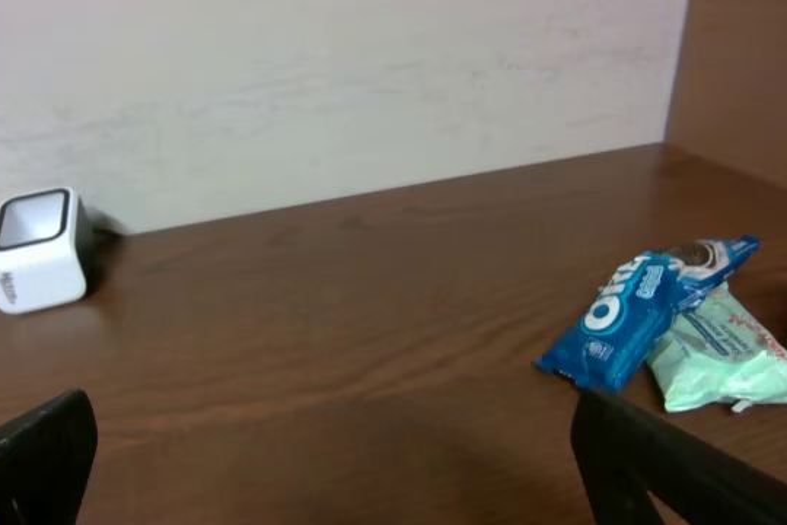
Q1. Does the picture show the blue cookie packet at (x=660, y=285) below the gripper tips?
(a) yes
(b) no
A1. b

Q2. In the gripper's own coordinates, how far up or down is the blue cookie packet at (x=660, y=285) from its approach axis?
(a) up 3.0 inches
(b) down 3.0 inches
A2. b

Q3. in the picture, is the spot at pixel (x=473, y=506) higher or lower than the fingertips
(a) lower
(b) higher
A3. a

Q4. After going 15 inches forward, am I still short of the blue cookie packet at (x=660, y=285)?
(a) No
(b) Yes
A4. a

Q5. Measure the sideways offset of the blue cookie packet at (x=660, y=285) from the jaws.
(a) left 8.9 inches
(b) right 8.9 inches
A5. b

